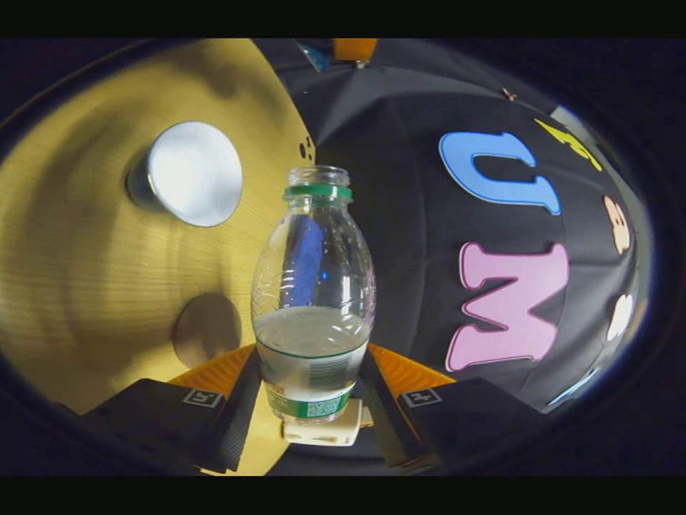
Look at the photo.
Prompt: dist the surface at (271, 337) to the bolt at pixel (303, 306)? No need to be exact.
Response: Bolt not found

